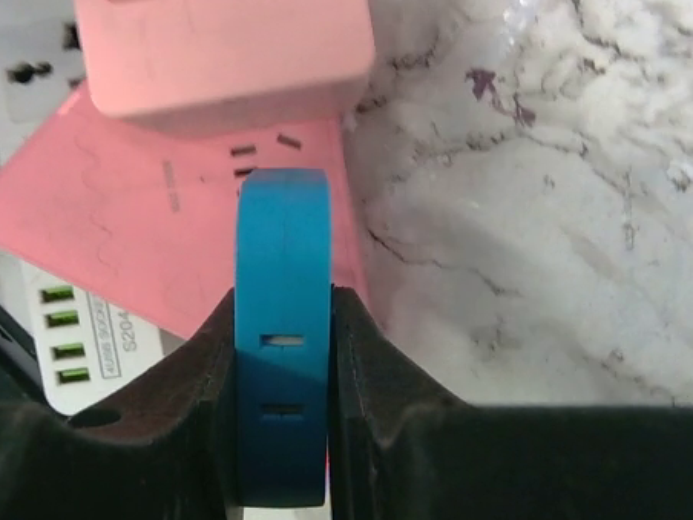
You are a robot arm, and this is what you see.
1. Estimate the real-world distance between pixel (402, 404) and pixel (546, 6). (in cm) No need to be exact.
14 centimetres.
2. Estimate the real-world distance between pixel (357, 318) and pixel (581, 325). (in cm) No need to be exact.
10 centimetres.
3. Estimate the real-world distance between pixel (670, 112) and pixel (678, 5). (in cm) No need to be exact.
3 centimetres.
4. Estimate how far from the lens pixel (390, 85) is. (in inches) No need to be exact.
8 inches.
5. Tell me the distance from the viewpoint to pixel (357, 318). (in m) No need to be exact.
0.12 metres.
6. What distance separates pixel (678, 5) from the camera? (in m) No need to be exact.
0.16 metres.
